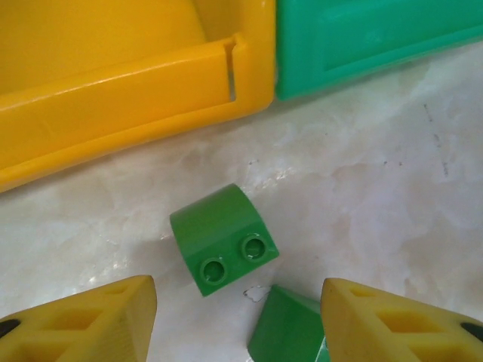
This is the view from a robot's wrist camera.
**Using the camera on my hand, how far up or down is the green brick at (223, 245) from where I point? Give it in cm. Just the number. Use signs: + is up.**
0.6

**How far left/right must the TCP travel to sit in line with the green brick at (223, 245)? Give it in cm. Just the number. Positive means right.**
-0.6

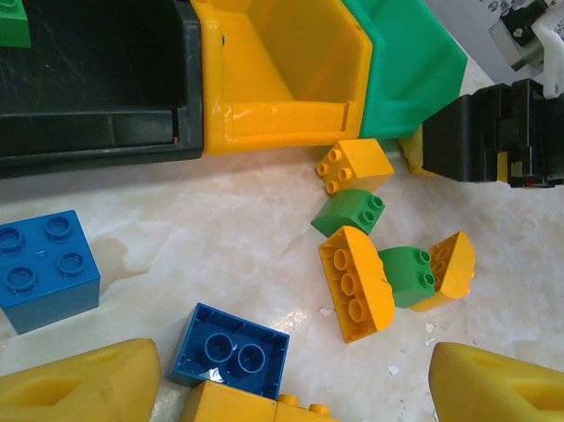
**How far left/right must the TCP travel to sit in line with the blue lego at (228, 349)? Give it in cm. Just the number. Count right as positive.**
-3.0

